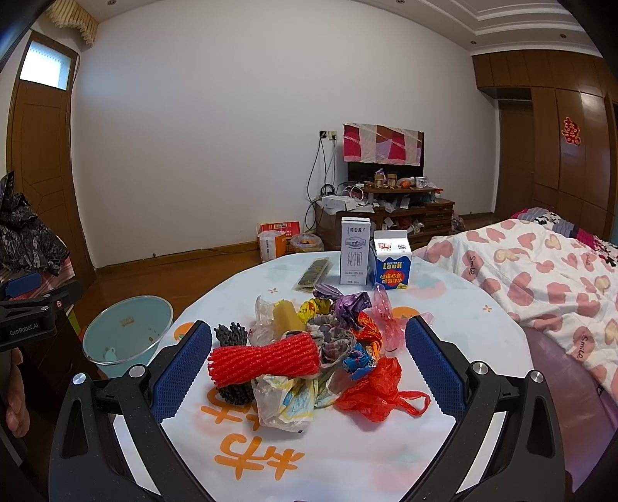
How far away does the surface at (x=379, y=191) sit from the point where this was shot?
Answer:
I'd say 1.84 m.
Ranking the surface at (x=251, y=170) and the surface at (x=473, y=346) by distance from the camera, which comes out farther?
Answer:
My answer is the surface at (x=251, y=170).
What's the z-distance of the surface at (x=160, y=221) from the camera?
Answer:
1.88 m, roughly.
closer one? the surface at (x=386, y=285) / the surface at (x=399, y=134)
Answer:
The nearer one is the surface at (x=386, y=285).
Where along the depth axis is the surface at (x=454, y=241), counting from the camera?
Answer:
Estimated at 0.84 m.
Any idea how far the surface at (x=473, y=346) is from the surface at (x=379, y=191)?
Answer:
Straight line: 1.74 m.
